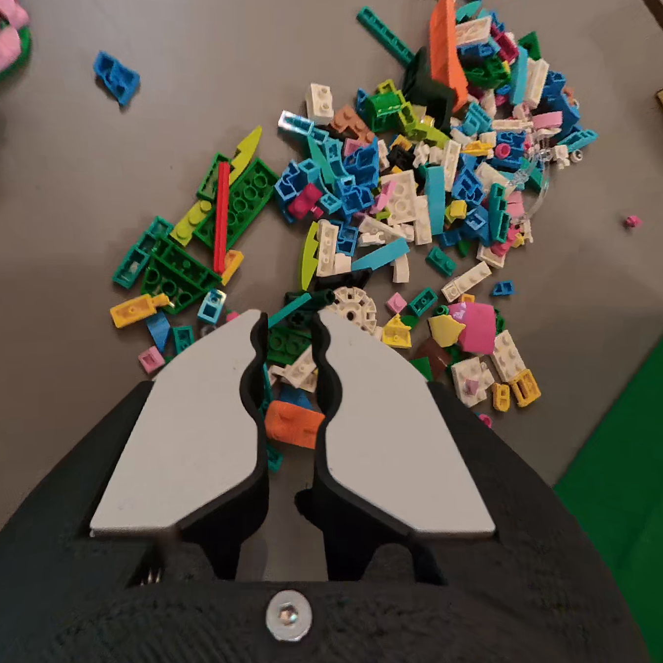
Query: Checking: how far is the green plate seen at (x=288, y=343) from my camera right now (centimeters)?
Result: 17.3 cm
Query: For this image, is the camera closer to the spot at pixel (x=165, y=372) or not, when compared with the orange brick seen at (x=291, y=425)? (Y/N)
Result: Y
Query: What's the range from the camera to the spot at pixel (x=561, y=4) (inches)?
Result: 11.6 in
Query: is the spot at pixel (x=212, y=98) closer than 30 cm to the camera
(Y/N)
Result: Y
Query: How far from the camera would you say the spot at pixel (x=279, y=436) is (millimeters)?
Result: 162 mm
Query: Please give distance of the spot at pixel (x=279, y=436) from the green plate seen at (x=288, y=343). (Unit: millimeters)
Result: 40 mm
